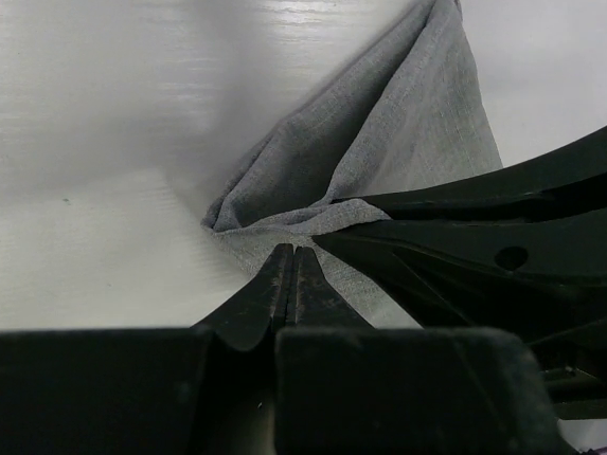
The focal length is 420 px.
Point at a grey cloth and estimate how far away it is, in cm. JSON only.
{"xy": [398, 124], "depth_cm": 21.6}
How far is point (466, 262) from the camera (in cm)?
12.2
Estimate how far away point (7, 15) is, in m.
0.130
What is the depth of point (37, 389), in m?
0.031
